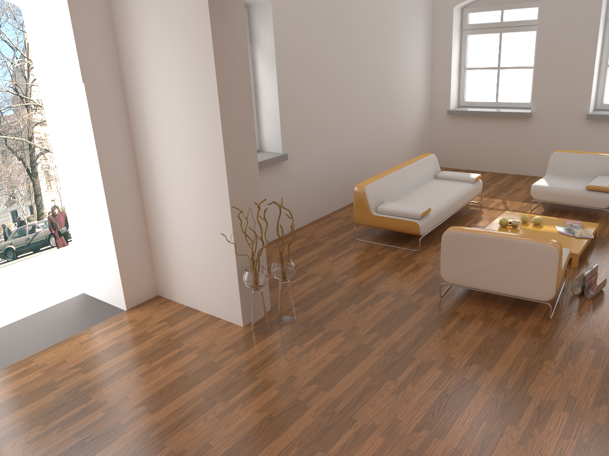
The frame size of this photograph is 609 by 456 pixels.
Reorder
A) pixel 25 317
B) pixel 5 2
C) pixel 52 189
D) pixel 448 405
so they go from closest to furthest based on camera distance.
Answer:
pixel 448 405 → pixel 25 317 → pixel 5 2 → pixel 52 189

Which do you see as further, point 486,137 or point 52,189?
point 486,137

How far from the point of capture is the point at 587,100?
759cm

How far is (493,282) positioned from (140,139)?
317 cm

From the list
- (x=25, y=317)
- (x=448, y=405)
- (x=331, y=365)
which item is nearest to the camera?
(x=448, y=405)

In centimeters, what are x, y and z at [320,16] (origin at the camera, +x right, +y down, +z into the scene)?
(20, -253, 630)

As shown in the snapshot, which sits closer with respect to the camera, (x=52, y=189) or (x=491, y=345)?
(x=491, y=345)

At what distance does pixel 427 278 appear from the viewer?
5.04 m

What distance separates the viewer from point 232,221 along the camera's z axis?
407 cm

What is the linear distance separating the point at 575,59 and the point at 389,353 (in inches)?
233

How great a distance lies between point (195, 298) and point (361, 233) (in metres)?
2.41

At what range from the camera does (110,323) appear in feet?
14.9

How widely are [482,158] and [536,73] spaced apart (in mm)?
1543

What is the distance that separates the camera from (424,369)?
3665mm

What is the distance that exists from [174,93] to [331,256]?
2.48 metres

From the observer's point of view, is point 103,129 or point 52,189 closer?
point 103,129

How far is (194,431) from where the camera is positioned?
3197 mm

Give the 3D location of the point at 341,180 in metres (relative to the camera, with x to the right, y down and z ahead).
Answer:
(0.51, -0.65, 7.23)

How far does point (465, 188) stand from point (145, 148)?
403cm

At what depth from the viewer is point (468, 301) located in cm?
456

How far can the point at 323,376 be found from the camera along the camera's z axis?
12.0 ft

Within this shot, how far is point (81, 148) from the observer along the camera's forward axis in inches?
174

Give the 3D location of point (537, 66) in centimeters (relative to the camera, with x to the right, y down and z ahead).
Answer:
(348, -241, 786)
